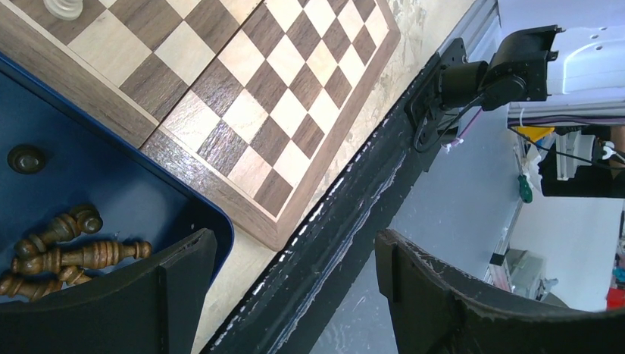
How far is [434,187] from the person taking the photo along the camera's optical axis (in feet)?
1.690

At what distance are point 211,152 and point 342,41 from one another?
0.172 metres

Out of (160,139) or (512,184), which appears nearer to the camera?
(160,139)

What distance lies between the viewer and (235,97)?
238 millimetres

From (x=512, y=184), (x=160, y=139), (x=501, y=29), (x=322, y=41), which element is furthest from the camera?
(x=512, y=184)

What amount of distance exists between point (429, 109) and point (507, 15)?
0.372 m

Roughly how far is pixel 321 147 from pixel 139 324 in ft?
0.788

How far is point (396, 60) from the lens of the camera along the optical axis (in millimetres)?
424

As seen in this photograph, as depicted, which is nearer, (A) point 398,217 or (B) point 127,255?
(B) point 127,255

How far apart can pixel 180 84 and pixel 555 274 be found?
104.59 inches

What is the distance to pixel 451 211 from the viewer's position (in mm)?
570

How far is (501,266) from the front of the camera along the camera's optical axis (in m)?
0.743

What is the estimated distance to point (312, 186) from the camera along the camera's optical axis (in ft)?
0.996

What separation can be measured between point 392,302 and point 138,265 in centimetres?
9.0

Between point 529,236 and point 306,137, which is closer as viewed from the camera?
point 306,137

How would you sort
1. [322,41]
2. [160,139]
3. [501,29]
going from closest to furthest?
[160,139] < [322,41] < [501,29]

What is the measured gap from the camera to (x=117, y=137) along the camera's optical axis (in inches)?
6.25

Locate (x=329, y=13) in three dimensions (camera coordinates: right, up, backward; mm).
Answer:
(15, 149, -297)

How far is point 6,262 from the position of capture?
0.579 ft

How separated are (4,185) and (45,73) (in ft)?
0.211

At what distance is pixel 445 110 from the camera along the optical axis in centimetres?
49.4

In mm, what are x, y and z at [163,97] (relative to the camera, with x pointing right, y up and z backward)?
(-93, 50, -204)

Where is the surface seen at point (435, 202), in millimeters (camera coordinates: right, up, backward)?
(198, -42, -522)
